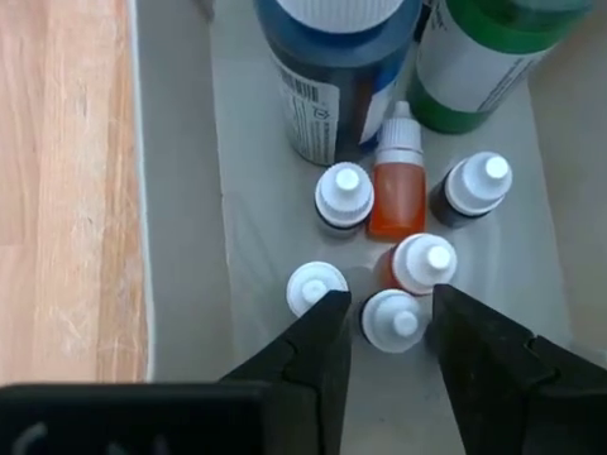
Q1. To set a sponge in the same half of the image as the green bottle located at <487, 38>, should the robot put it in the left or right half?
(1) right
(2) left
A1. (1)

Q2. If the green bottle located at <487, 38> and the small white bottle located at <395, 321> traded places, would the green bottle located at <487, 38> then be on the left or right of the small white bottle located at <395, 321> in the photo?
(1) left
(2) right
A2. (1)

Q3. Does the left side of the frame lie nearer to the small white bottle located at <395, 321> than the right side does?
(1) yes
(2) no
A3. (2)

